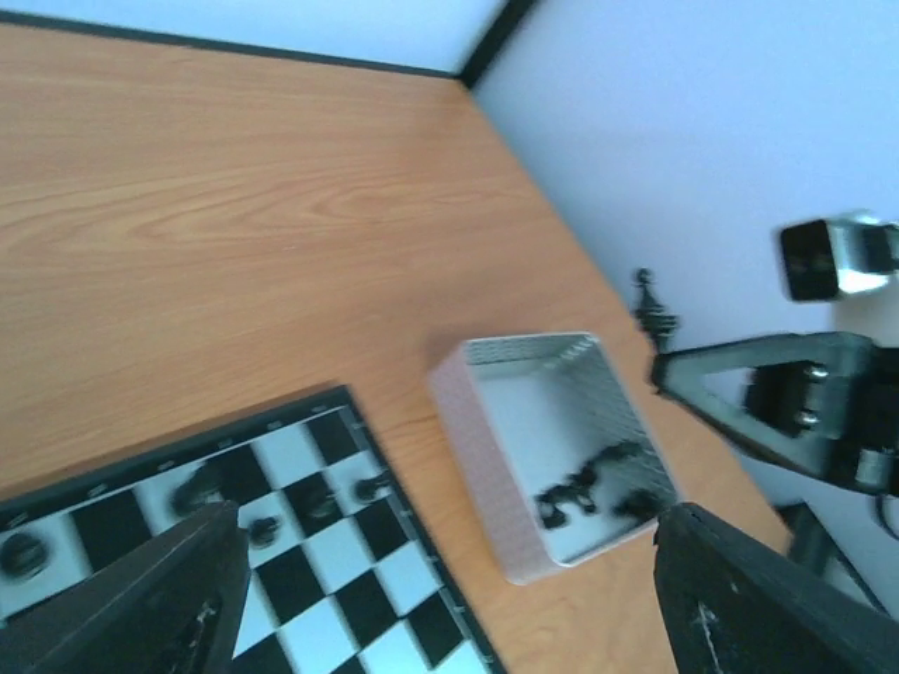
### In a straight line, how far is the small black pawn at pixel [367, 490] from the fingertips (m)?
Looks like 0.249 m.

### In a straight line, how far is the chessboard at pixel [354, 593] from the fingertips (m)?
Looks like 0.236 m.

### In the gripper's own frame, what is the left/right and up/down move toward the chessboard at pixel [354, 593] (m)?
Move the gripper 0.053 m left and 0.181 m down.

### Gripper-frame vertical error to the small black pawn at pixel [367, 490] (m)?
Shift 0.151 m down.

